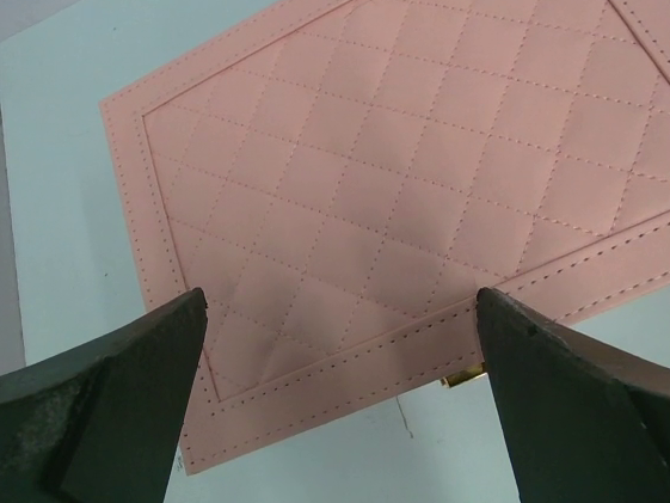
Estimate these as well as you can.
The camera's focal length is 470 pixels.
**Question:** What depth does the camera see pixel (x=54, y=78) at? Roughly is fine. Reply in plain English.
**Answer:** The distance between the lens and pixel (x=54, y=78) is 38 cm.

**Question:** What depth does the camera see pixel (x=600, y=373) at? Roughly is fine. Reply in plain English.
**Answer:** The distance between the lens and pixel (x=600, y=373) is 8 cm.

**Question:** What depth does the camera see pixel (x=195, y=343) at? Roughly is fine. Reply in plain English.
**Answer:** The distance between the lens and pixel (x=195, y=343) is 14 cm.

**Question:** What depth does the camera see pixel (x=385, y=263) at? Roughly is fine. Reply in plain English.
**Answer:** The distance between the lens and pixel (x=385, y=263) is 17 cm.

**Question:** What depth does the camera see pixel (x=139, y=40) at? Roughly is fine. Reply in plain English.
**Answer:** The distance between the lens and pixel (x=139, y=40) is 36 cm.

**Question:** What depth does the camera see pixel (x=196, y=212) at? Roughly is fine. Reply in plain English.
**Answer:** The distance between the lens and pixel (x=196, y=212) is 19 cm.

